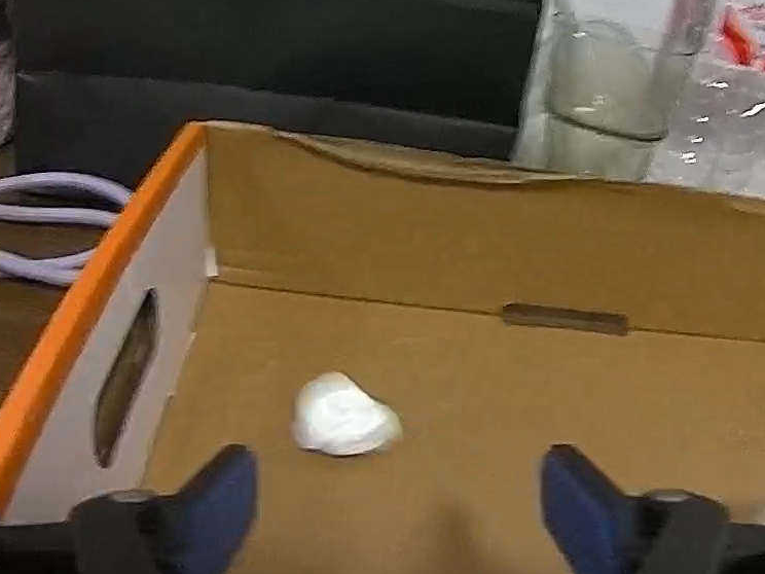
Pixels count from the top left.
### In the real world, how wide is the small white cap at (345, 414)? Tell me briefly.
3.5cm, roughly.

### Could you estimate how far the small white cap at (345, 414) is from the camera? Tell me briefly.
Close to 24.7cm.

